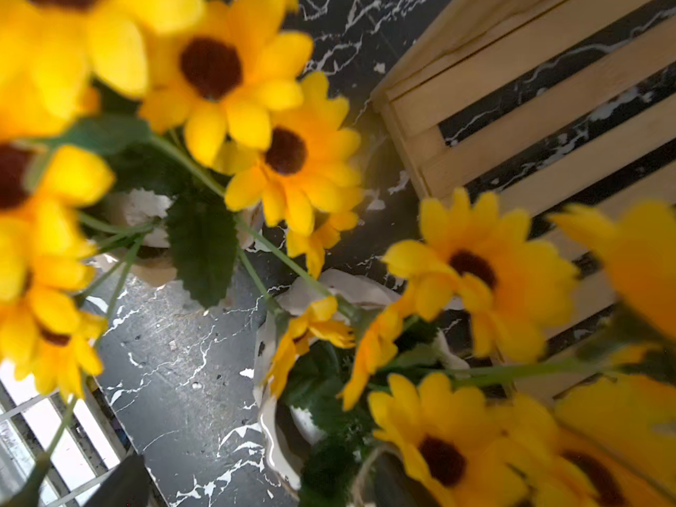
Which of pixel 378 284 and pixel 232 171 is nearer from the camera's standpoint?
pixel 232 171

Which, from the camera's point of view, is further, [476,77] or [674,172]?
[674,172]

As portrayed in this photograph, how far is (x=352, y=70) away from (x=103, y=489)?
210 millimetres

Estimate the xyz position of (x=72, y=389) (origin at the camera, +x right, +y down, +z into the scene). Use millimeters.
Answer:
(-68, 33, 77)

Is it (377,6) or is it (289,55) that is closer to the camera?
(289,55)

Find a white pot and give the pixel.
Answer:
[280, 432]

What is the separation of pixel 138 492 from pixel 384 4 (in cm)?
23.5

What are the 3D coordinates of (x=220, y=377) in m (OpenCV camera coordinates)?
(-0.074, 0.072, 0.207)

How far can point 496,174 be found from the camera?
230 millimetres

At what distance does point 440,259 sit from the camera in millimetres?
86

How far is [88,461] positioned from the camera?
0.19 meters

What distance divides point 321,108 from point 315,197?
21 millimetres

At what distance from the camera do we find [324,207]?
3.51 inches

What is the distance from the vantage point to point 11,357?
0.171ft

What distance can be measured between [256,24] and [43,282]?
6.2 centimetres

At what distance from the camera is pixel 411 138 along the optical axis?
0.655ft

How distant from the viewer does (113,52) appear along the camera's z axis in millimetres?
43

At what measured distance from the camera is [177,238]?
0.10 m
